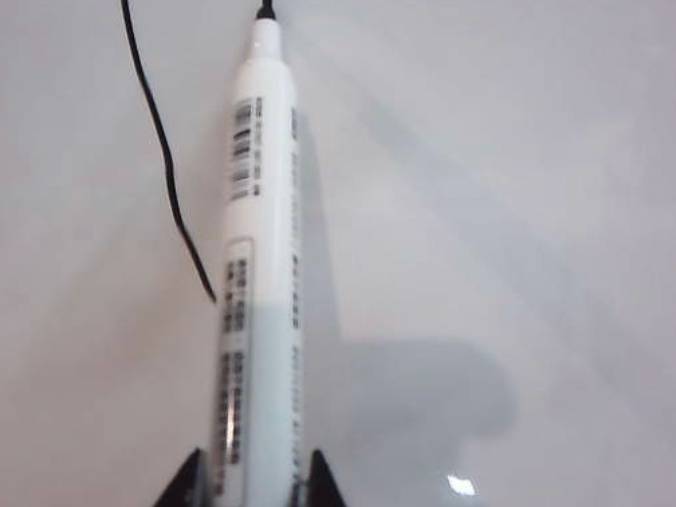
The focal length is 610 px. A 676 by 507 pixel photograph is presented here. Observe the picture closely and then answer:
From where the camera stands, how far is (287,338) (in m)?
0.11

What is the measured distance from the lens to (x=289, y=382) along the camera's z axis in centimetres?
10.6

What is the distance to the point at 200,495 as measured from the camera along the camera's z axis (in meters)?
0.09

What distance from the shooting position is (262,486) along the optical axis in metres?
0.09

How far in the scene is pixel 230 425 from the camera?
0.10m
